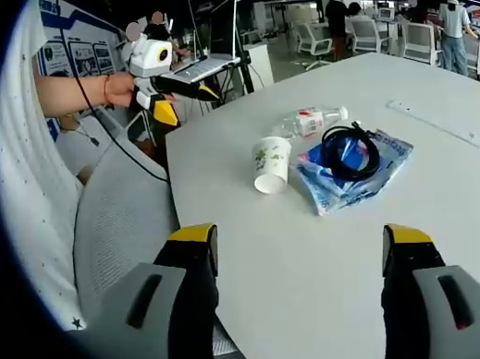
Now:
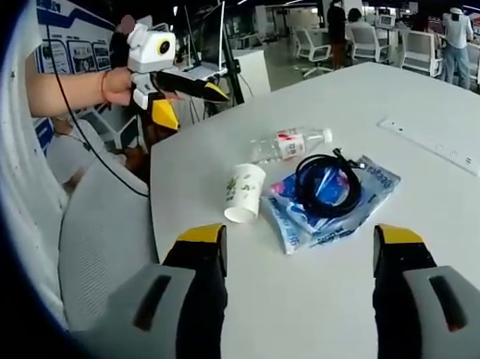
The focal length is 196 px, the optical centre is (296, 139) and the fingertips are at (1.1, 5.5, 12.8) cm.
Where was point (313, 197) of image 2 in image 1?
[339, 161]
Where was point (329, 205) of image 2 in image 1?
[354, 169]
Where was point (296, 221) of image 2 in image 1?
[324, 185]
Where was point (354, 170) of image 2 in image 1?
[372, 140]
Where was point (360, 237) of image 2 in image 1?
[383, 198]
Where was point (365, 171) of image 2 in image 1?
[381, 142]
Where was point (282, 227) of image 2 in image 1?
[313, 191]
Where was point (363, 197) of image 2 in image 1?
[381, 164]
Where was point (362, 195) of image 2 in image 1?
[380, 162]
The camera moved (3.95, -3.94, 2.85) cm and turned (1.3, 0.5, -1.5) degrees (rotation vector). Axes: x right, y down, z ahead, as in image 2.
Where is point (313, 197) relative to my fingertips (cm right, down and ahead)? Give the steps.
Match in image 1: (339, 161)
Lens distortion: small
With the camera's turn undone = (339, 161) rotated by (-1.3, -0.5, 1.5) degrees = (337, 167)
Parallax in y = 167 − 197 = -30 px
Pixels from centre = 167 − 139 = 28 px
Depth = (focal length × move down − pixels from centre × move ahead) ÷ parallax = (196 × (-3.94) − 28 × 2.85) ÷ (-30) = (-772.24 − 79.8) ÷ (-30) = -852.04 ÷ (-30) = 28.4 cm
Right of the camera ≈ 2.6 cm
Down from the camera ≈ 8.7 cm
Offset = (right, down, depth) − fingertips = (2.6, 8.7, 28.4) − (1.1, 5.5, 12.8) = (1.5, 3.2, 15.6) cm
Between the fingers? no
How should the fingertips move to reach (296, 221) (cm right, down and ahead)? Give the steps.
Match in image 1: (324, 185)
Lens distortion: too large to triangulate
Depth ≈ 26.2 cm
Right of the camera ≈ -0.1 cm
Down from the camera ≈ 11.7 cm
Offset = (right, down, depth) − fingertips = (-0.1, 11.7, 26.2) − (1.1, 5.5, 12.8) = (-1.2, 6.2, 13.4) cm
Between the fingers? no
